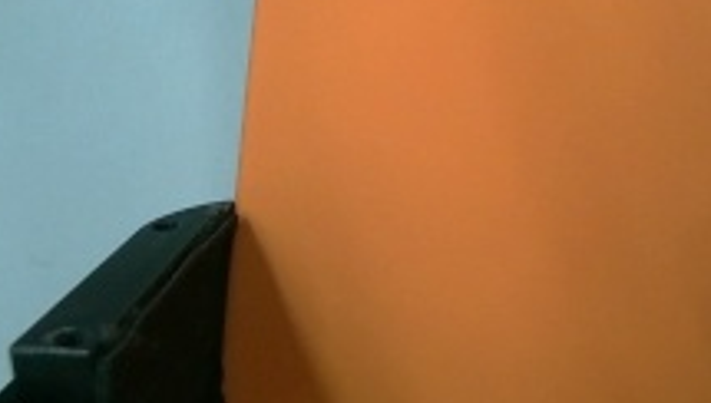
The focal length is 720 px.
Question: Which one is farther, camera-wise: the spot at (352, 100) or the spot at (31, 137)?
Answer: spot at (31, 137)

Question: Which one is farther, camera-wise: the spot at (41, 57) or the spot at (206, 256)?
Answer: spot at (41, 57)

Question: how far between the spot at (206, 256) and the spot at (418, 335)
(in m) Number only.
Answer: 0.025

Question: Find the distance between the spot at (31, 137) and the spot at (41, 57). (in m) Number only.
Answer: 0.021

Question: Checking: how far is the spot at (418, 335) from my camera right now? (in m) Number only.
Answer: 0.080

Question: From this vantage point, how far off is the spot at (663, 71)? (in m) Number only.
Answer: 0.083

